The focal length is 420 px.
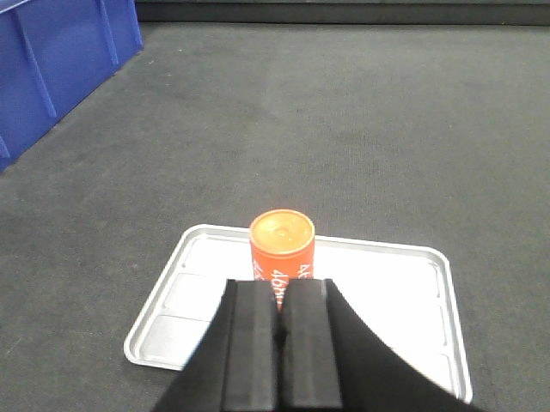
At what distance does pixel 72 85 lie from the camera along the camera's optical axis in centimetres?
61.5

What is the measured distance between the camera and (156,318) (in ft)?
1.083

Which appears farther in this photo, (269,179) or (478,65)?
(478,65)

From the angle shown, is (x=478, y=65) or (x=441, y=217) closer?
(x=441, y=217)

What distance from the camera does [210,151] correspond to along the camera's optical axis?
0.523 metres

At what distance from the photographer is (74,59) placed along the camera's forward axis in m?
0.613

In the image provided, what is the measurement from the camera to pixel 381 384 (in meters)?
0.070

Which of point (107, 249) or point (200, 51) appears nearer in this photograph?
point (107, 249)

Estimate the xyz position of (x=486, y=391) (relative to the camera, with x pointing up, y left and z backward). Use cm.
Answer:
(-13.1, -13.8, -28.0)

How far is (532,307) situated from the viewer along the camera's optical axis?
0.331 metres

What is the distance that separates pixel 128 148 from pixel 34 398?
0.318 m

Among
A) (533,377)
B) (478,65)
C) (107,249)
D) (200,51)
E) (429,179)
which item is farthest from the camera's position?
(200,51)

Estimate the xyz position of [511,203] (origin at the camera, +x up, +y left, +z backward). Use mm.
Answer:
(-12, -235, -428)

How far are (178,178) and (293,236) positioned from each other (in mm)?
232

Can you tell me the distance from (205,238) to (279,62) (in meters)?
0.446

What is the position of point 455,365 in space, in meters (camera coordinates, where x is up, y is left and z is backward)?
(-0.118, -0.122, -0.293)

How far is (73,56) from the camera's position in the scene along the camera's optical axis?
610 millimetres

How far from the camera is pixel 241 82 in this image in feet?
2.237

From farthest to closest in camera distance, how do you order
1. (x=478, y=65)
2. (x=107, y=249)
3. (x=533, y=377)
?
1. (x=478, y=65)
2. (x=107, y=249)
3. (x=533, y=377)

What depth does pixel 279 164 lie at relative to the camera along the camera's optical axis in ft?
1.629

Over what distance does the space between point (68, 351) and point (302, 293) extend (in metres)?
0.277

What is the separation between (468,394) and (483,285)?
106 mm

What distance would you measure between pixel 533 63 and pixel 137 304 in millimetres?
700
